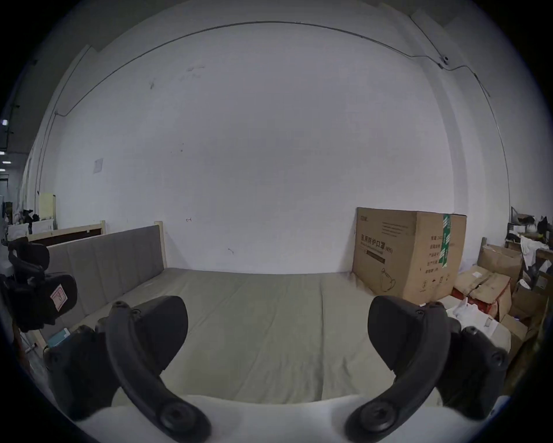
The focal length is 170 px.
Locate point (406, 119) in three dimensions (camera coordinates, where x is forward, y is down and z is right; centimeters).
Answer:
(99.9, -92.2, 118.4)

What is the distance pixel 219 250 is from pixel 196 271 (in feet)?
0.847

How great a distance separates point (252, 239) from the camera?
1145mm

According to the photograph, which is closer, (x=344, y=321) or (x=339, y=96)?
(x=344, y=321)

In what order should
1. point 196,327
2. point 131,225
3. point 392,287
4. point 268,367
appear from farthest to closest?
1. point 131,225
2. point 392,287
3. point 196,327
4. point 268,367

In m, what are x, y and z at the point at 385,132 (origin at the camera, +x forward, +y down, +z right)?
(1.029, -0.731, 0.897)

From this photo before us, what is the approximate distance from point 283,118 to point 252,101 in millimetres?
287

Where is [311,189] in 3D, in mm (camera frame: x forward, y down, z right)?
(1111, -224, 245)

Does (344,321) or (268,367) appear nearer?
(268,367)

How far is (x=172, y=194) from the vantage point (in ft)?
3.643

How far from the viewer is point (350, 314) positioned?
63.8cm

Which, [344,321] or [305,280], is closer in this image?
[344,321]

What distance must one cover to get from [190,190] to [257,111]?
76.9cm

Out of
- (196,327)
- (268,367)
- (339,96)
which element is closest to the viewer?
(268,367)

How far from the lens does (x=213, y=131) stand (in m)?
1.064

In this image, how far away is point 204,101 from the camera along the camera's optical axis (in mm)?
1033

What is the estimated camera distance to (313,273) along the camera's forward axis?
116.8 centimetres

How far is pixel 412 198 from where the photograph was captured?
107.2 centimetres

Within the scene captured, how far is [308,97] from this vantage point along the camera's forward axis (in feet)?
3.378

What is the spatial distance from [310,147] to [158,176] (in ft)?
3.990

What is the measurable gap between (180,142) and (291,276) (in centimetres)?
133.3

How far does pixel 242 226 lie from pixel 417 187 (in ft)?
4.868

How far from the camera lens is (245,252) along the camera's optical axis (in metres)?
1.154
